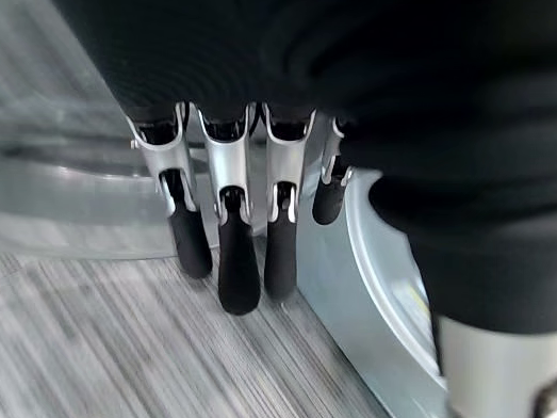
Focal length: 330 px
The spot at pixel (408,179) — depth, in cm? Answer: 6 cm
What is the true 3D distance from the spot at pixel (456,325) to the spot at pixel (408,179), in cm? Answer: 3 cm
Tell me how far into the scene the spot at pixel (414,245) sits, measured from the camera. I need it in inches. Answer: 3 in
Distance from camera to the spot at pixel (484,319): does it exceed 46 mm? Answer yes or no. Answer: yes
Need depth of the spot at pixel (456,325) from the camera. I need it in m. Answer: 0.07 m
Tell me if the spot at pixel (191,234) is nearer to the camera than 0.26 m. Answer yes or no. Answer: yes
